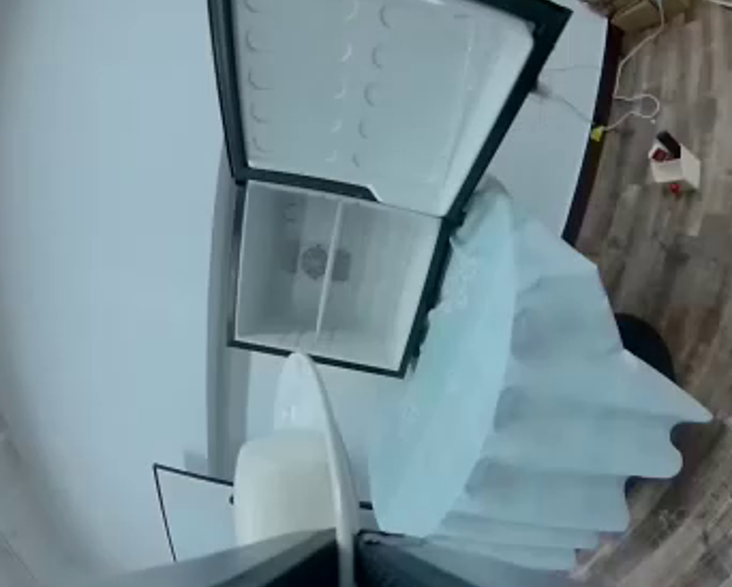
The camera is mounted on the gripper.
[request] Tell me how far into the scene point column 174, row 515 sits, measured from the camera. A rough figure will do. Reply in plain English.
[reply] Relative to the camera, point column 174, row 515 sits at a depth of 1.3 metres.
[request] Which one's nearer, the fridge at pixel column 345, row 144 or point column 200, row 485? Reply in plain English.
[reply] Of the fridge at pixel column 345, row 144 and point column 200, row 485, nearest the camera position is the fridge at pixel column 345, row 144.
[request] Find the depth of point column 168, row 365. A rough figure will do. Reply in plain English.
[reply] Relative to the camera, point column 168, row 365 sits at a depth of 1.2 metres.
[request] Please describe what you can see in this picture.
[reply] An empty, dark-edged cooler box stands open next to a round table with a pale blue cloth, with a white object held up close to the camera and a wood-look floor off to the right.
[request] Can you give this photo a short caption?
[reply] Open cooler beside a cloth-covered round table
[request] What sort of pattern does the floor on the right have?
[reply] It has a wood-plank pattern in greyish-brown tones.
